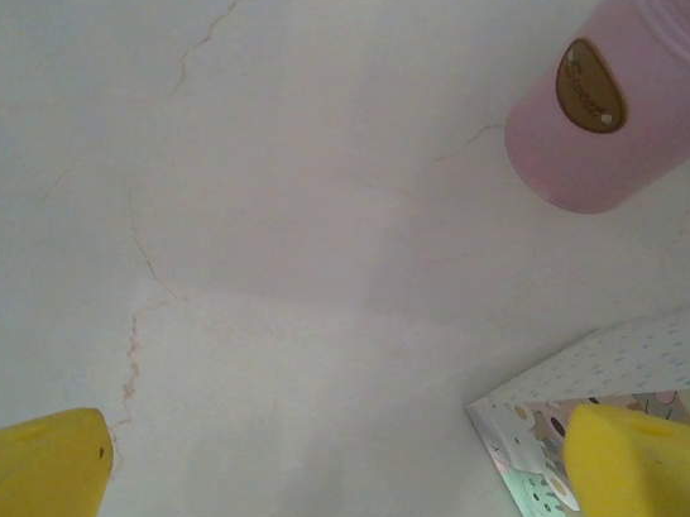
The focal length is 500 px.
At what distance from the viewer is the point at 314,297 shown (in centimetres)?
29.9

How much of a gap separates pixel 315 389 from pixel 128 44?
26.7 centimetres

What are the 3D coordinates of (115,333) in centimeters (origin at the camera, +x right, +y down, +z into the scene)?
(-12.8, 4.1, 27.3)

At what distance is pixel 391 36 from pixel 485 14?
3.47 inches

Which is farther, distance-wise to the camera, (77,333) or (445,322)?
(445,322)

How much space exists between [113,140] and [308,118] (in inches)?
5.09

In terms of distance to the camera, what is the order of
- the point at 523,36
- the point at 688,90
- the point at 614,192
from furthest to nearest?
the point at 523,36 > the point at 614,192 > the point at 688,90

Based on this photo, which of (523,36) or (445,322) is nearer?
(445,322)

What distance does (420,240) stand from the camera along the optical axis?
1.063 feet

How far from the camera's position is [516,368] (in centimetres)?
30.6

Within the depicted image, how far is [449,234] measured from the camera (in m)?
0.329

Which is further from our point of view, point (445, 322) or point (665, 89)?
point (445, 322)

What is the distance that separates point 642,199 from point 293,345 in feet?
0.903

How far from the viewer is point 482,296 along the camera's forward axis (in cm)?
31.8

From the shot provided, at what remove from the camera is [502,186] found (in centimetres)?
34.9

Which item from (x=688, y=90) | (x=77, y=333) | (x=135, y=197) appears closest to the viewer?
(x=688, y=90)

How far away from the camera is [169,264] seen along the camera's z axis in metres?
0.291

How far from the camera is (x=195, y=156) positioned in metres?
0.317

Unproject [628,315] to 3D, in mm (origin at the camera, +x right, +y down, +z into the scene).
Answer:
(186, 37, 331)

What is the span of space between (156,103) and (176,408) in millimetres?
198

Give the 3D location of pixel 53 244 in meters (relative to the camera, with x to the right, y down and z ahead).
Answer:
(-0.170, -0.008, 0.283)

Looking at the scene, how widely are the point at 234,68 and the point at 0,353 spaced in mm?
230

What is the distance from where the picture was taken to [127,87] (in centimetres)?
32.6
